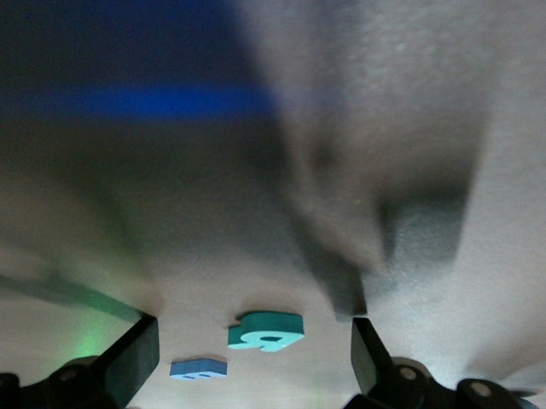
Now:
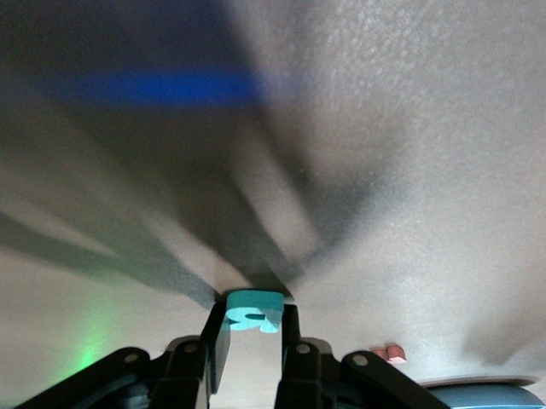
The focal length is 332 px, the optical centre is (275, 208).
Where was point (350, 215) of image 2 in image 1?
[396, 245]
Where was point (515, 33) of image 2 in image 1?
out of view
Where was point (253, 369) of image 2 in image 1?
[258, 379]
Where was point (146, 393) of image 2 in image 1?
on the gripper
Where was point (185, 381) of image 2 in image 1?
on the gripper
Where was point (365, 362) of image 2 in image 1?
on the gripper
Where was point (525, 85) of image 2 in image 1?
out of view
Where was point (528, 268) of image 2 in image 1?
out of view
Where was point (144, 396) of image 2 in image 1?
on the gripper
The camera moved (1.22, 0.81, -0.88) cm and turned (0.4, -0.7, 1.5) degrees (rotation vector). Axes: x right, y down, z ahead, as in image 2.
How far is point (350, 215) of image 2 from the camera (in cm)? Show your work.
In image 1: (396, 245)
Lens distortion: small
Corrected for the turn = (396, 245) rotated by (-0.4, 0.7, -1.5) degrees = (402, 244)
Parallax in x = 402 - 350 = 52 px
Pixels from centre = 402 - 275 = 127 px
Depth = (focal length * move right - pixels from centre * move ahead) / parallax = (332 * 1.22 - 127 * (-0.88)) / 52 = (405.04 - (-111.76)) / 52 = 516.8 / 52 = 9.9 cm
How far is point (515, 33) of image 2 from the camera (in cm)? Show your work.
In image 1: out of view, so can't triangulate
Depth by eye ~ 5.6 cm
